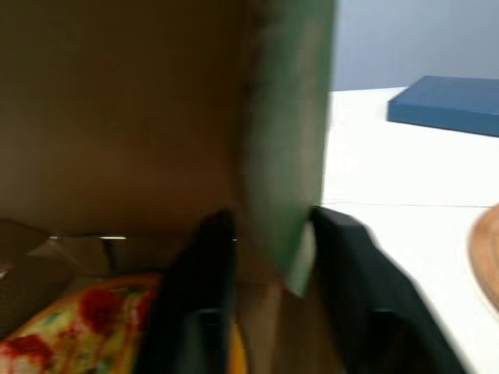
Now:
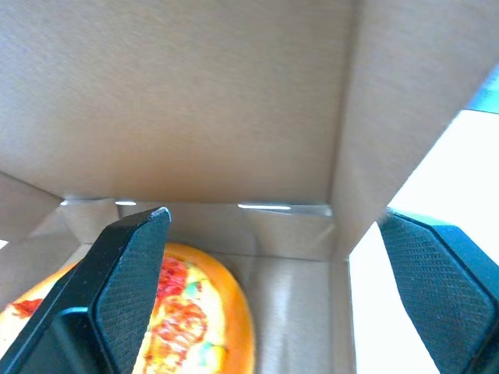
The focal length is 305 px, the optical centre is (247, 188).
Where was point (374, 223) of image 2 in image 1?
moved
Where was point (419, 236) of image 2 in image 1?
moved
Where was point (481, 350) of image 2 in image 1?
on the gripper
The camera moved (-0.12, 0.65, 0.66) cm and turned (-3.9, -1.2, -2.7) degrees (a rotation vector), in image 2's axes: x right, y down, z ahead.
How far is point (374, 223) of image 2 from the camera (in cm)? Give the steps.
In image 1: it moved, so can't triangulate
Estimated depth ≈ 9.6 cm
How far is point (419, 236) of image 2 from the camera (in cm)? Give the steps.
In image 1: it moved, so can't triangulate
Estimated depth ≈ 7.8 cm
